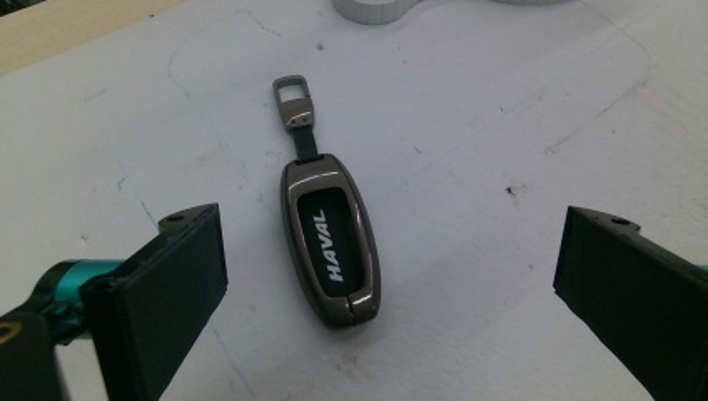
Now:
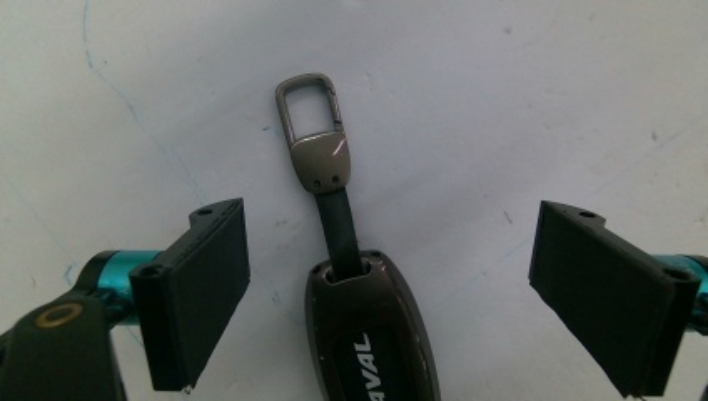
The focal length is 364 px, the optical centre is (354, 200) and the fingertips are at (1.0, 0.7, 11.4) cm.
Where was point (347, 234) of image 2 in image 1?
[310, 147]
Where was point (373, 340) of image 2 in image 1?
[326, 213]
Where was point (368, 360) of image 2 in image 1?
[323, 227]
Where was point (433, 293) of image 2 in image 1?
[372, 196]
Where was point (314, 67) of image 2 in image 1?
[296, 75]
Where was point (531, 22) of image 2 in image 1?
[418, 58]
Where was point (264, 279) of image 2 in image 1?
[253, 186]
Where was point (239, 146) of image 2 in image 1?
[248, 112]
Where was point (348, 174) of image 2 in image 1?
[313, 123]
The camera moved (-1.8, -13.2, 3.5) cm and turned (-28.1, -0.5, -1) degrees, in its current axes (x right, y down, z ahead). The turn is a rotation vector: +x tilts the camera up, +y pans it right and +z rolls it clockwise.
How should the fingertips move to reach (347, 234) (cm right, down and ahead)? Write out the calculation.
Match in image 1: (310, 147)
Lens distortion: small
With the camera's turn undone = (310, 147) rotated by (28.1, 0.5, 1) degrees = (307, -69)
Shift in y = -69 - 234 = -303 px
Pixels from centre = -69 - 200 = -269 px
Depth = (focal length * move down - pixels from centre * move ahead) / shift = (364 * (-13.2) - (-269) * 3.5) / (-303) = (-4804.8 - (-941.5)) / (-303) = -3863.3 / (-303) = 12.8 cm
Right of the camera = (x - centre x) * depth / focal length = (347 - 354) * 12.8 / 364 = -0.2 cm
Down from the camera = (y - centre y) * depth / focal length = (234 - 200) * 12.8 / 364 = 1.2 cm
Offset = (right, down, depth) - fingertips = (-0.2, 1.2, 12.8) - (1.0, 0.7, 11.4) = (-1.2, 0.5, 1.4) cm
Between the fingers? maybe
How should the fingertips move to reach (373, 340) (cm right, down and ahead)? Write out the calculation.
Match in image 1: (326, 213)
Lens distortion: small
With the camera's turn undone = (326, 213) rotated by (28.1, 0.5, 1) degrees = (328, 22)
Shift in y = 22 - 340 = -318 px
Pixels from centre = 22 - 200 = -178 px
Depth = (focal length * move down - pixels from centre * move ahead) / shift = (364 * (-13.2) - (-178) * 3.5) / (-318) = (-4804.8 - (-623)) / (-318) = -4181.8 / (-318) = 13.2 cm
Right of the camera = (x - centre x) * depth / focal length = (373 - 354) * 13.2 / 364 = 0.7 cm
Down from the camera = (y - centre y) * depth / focal length = (340 - 200) * 13.2 / 364 = 5.1 cm
Offset = (right, down, depth) - fingertips = (0.7, 5.1, 13.2) - (1.0, 0.7, 11.4) = (-0.3, 4.4, 1.8) cm
Between the fingers? no
